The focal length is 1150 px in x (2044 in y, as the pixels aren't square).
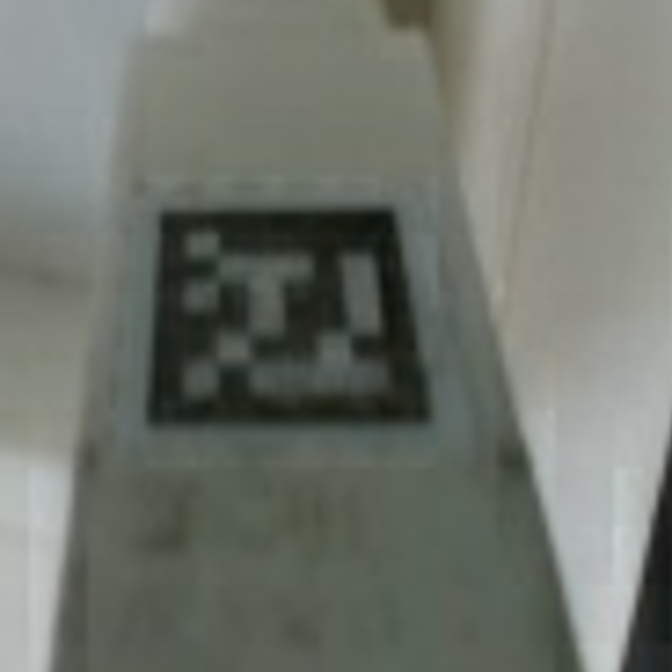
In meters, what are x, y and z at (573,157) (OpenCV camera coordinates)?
(0.025, -0.011, 0.127)

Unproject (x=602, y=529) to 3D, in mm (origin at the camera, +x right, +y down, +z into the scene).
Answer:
(31, 13, 141)

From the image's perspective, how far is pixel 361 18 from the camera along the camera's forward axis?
0.138 metres

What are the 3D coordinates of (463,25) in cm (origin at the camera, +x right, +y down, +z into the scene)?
(1.4, -1.9, 13.0)

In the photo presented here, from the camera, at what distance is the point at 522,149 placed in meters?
0.127

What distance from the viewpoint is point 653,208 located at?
12.9 centimetres

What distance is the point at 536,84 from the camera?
0.125 meters

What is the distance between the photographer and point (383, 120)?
0.317 ft

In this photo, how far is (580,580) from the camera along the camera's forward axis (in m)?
0.143

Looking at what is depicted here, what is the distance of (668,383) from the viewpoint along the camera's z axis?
0.136 meters

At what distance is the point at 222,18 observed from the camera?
0.133 metres

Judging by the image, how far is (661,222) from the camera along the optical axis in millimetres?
130
